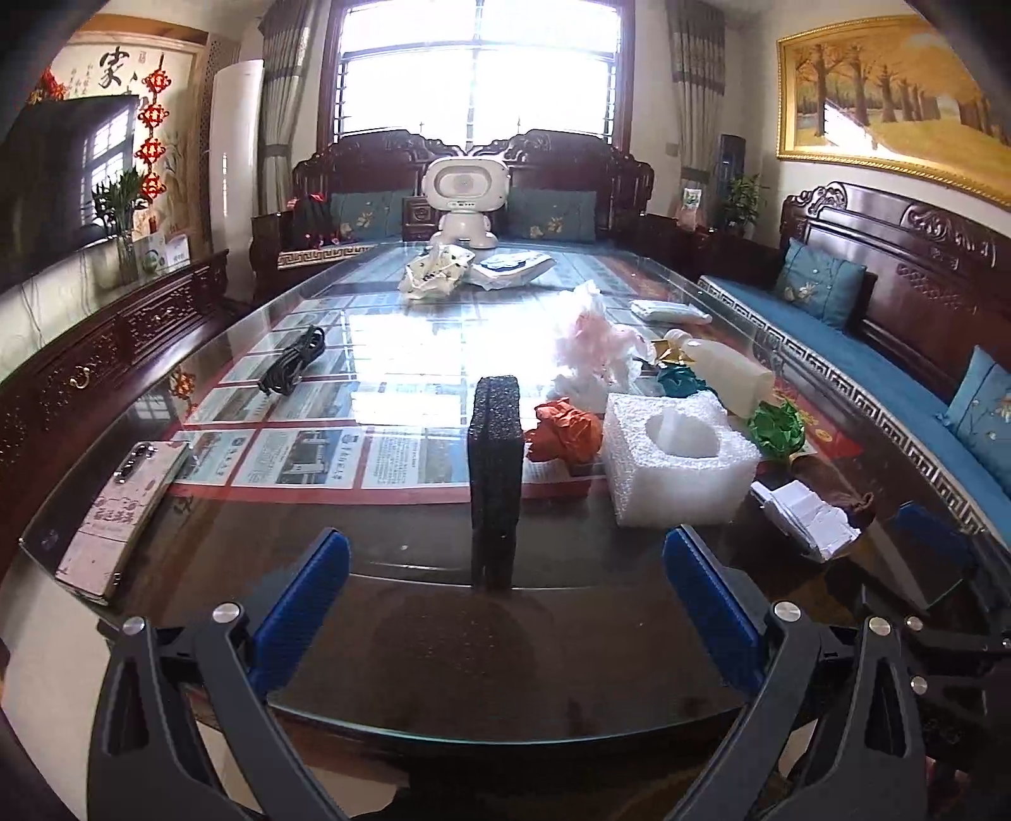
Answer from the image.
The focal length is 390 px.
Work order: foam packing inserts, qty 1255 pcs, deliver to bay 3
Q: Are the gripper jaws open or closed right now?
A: The gripper jaws are open, with a wide gap between them.
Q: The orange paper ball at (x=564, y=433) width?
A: 4.6 cm
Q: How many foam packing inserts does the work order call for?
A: 1255 pcs
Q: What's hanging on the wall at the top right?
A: A gold-framed painting of trees
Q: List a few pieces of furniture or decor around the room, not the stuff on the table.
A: Carved wooden benches, blue cushions, curtains, framed painting, plants
